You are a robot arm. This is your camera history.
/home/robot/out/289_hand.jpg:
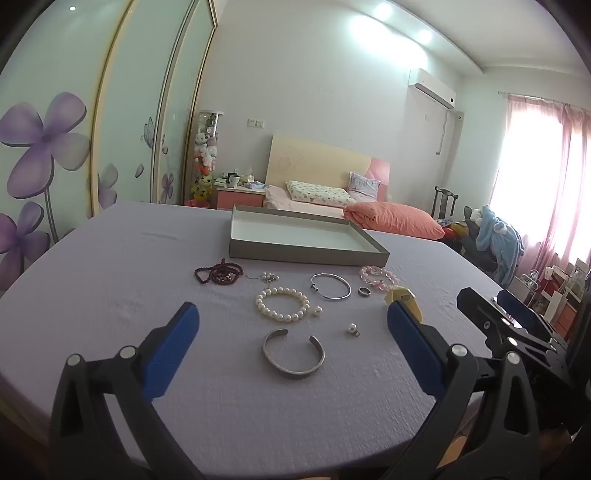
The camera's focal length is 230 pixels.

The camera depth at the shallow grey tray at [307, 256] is 410 mm.
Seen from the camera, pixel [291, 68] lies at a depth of 1935 mm.
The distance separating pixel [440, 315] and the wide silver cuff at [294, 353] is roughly 285 mm.
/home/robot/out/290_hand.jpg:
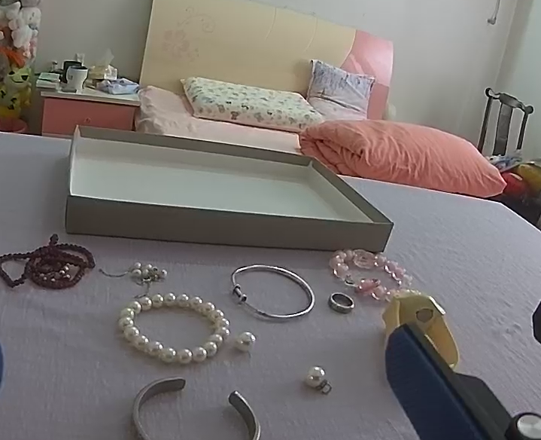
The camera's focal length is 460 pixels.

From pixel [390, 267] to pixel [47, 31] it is 2235 mm.
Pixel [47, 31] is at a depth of 2021 mm.
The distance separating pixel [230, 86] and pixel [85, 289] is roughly 2110 mm.
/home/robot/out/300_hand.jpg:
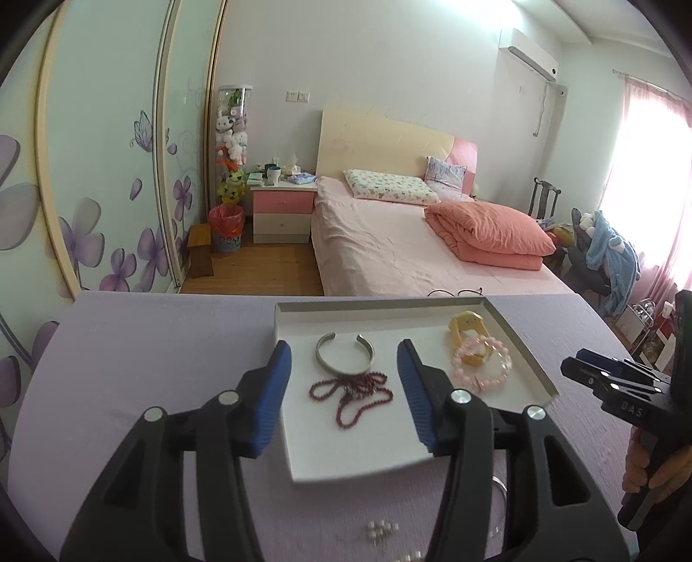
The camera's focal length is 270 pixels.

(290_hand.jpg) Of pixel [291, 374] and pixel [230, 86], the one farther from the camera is pixel [230, 86].
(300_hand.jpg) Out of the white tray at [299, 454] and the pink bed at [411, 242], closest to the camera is the white tray.
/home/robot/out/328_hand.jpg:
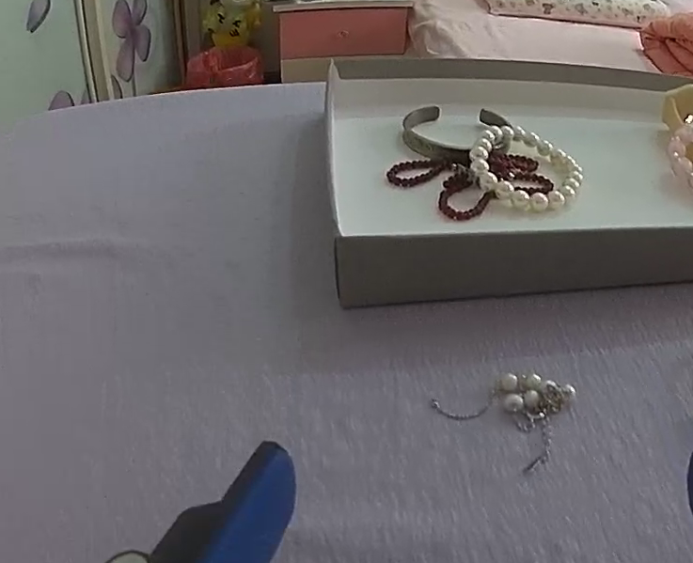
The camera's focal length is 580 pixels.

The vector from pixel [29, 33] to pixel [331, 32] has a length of 1082 mm.
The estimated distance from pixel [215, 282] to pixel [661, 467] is 193 mm.
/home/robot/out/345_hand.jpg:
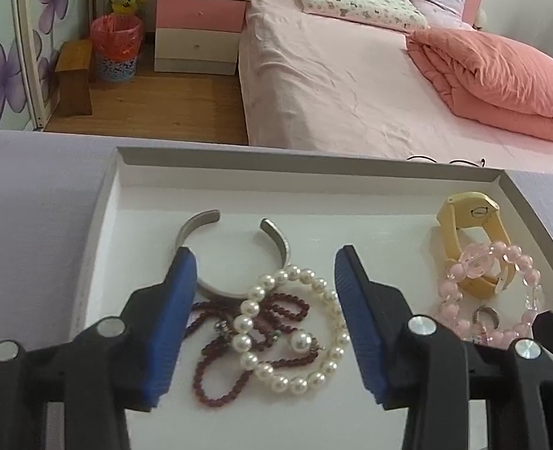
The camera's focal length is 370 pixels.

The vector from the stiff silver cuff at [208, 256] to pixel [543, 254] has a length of 263 mm.
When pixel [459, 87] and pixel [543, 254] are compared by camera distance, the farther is pixel [459, 87].
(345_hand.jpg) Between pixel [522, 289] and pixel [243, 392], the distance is 223 mm.
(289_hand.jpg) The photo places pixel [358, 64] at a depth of 2020 mm.
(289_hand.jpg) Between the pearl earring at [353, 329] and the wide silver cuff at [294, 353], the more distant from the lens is the pearl earring.
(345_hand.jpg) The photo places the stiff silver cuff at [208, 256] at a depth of 220 mm.
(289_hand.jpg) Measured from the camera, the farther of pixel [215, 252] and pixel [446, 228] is pixel [446, 228].
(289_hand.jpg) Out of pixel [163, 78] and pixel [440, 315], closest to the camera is pixel [440, 315].
